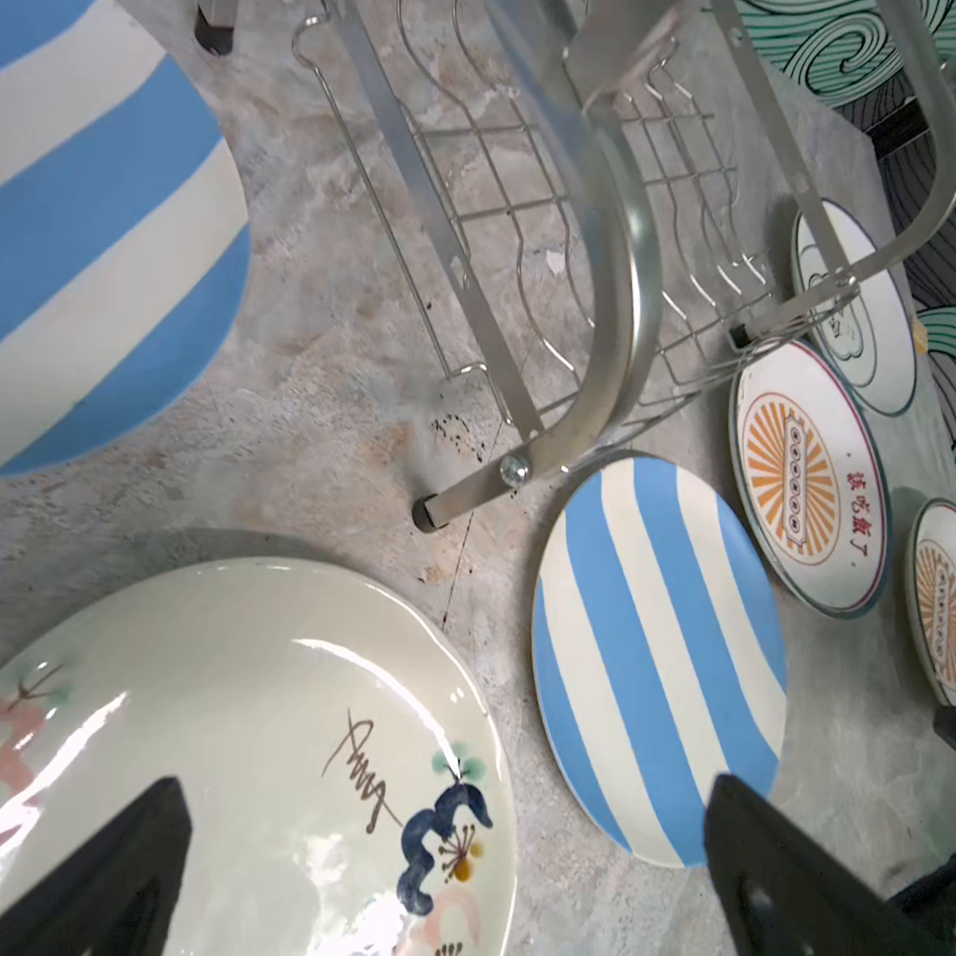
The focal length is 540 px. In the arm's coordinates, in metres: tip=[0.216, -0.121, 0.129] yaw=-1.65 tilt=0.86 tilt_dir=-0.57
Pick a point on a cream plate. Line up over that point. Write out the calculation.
Cream plate: pixel (232, 703)
Where the gripper would land: (283, 722)
Error right in the image ≈ -0.019 m
Error up in the image ≈ 0.008 m
Image right, in the arm's axes = (cos(yaw), sin(yaw)) = (cos(-1.65), sin(-1.65)) = (-0.079, -0.997)
Image up, in the arm's axes = (-sin(yaw), cos(yaw)) = (0.997, -0.079)
Move = error right · image right + error up · image up = -0.019 · (-0.079, -0.997) + 0.008 · (0.997, -0.079) = (0.009, 0.018) m
New position = tip + move = (0.216, -0.121) + (0.009, 0.018) = (0.225, -0.103) m
Distance to move = √(0.009² + 0.018²) = 0.02012 m
Already lined up (within 0.02 m)? 0.02012 ≥ 0.02, so no
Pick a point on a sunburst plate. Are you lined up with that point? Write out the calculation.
Sunburst plate: pixel (805, 479)
Where the gripper would land: (283, 722)
Error right in the image ≈ 0.395 m
Error up in the image ≈ 0.140 m
Image right, in the arm's axes = (cos(yaw), sin(yaw)) = (cos(-1.65), sin(-1.65)) = (-0.079, -0.997)
Image up, in the arm's axes = (-sin(yaw), cos(yaw)) = (0.997, -0.079)
Move = error right · image right + error up · image up = 0.395 · (-0.079, -0.997) + 0.140 · (0.997, -0.079) = (0.108, -0.405) m
New position = tip + move = (0.216, -0.121) + (0.108, -0.405) = (0.324, -0.526) m
Distance to move = √(0.108² + (-0.405)²) = 0.419 m
Lined up (within 0.02 m)? 0.419 ≥ 0.02, so no
